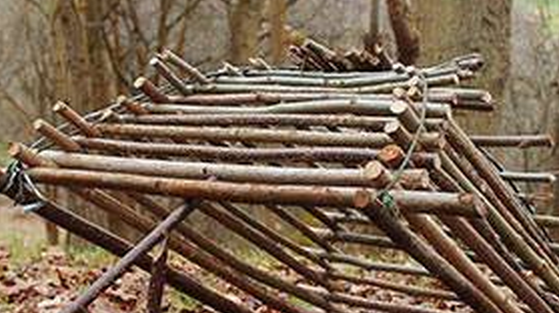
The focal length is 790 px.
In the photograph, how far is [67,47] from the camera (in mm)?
6205

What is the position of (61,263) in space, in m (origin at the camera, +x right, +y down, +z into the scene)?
(-1.22, 0.60, 4.43)

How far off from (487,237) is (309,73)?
0.85 m

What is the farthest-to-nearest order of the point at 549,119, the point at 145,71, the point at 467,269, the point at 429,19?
1. the point at 549,119
2. the point at 145,71
3. the point at 429,19
4. the point at 467,269

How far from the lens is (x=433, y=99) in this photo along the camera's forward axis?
6.60 feet

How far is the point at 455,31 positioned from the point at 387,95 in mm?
2358

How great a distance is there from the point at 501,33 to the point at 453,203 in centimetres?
304

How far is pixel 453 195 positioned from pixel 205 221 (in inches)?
438

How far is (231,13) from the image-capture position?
9.91 m

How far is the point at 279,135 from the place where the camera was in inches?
75.7

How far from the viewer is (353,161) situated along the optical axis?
5.76ft

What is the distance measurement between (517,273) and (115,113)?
1190 millimetres

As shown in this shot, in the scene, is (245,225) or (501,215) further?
(245,225)

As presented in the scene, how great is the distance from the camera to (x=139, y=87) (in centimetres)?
222

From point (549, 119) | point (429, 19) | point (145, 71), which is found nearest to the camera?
point (429, 19)

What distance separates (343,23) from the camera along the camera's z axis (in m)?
12.4

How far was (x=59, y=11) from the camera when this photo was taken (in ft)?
19.9

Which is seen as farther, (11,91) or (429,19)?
(11,91)

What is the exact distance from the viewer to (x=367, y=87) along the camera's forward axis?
2.18 metres

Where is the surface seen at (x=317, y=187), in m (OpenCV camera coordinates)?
(0.08, 0.06, 1.58)

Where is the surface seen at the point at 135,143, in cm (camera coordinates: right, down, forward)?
(-36, -3, 201)

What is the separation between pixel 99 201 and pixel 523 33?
15005 millimetres

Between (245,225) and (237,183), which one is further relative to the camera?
(245,225)
